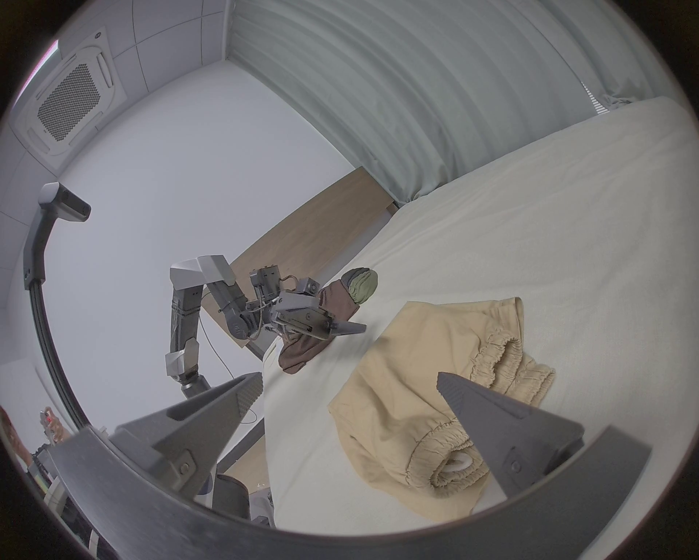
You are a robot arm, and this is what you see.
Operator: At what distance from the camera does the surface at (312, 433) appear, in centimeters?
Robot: Its depth is about 28 centimeters.
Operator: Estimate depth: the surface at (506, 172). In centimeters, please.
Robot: Looks like 51 centimeters.
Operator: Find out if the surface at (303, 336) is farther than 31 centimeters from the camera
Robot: Yes
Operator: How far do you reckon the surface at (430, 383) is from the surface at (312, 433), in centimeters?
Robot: Roughly 23 centimeters.
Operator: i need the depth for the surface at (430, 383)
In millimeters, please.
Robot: The surface at (430, 383) sits about 199 millimeters away.
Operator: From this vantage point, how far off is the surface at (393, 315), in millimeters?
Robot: The depth is 411 millimeters.
